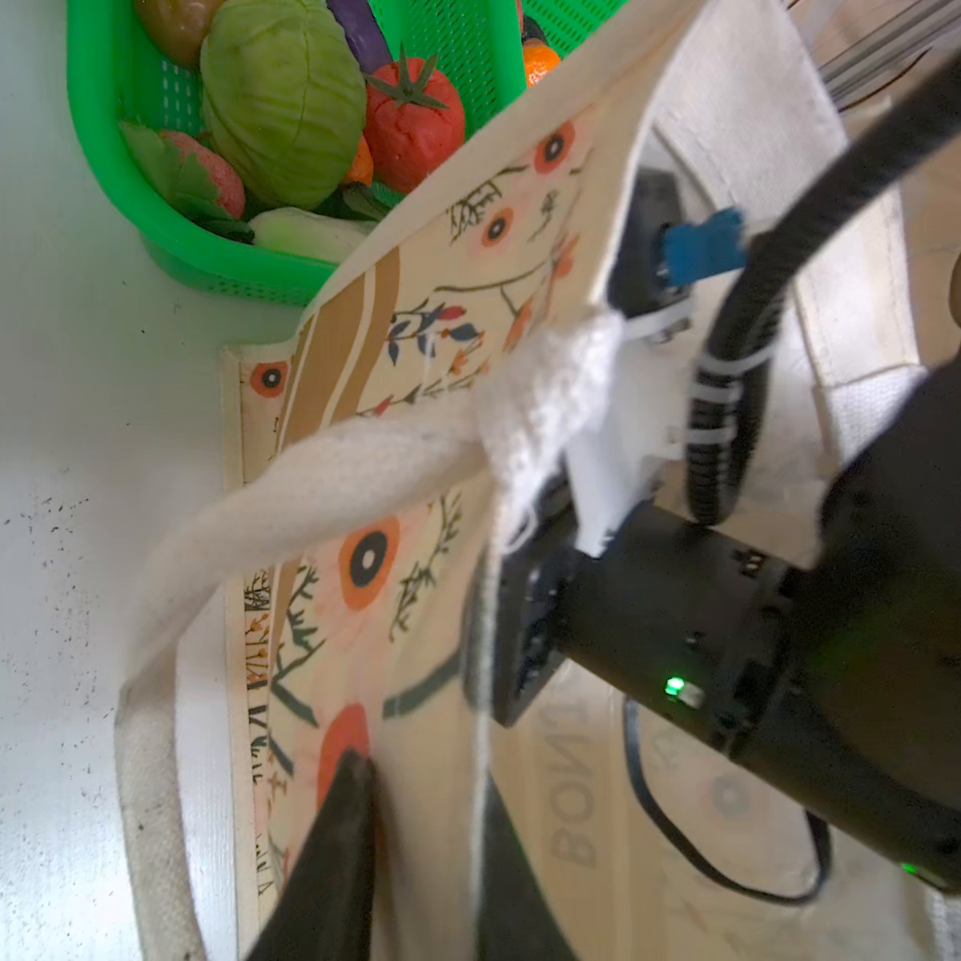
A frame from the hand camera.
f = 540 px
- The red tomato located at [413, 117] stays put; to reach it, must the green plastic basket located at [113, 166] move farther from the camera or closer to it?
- Farther.
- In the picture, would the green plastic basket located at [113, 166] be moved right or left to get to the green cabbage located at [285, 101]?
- Right.
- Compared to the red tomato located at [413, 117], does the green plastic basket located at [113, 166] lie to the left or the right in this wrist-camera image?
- Left.
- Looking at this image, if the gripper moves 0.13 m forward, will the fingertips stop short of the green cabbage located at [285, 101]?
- Yes.
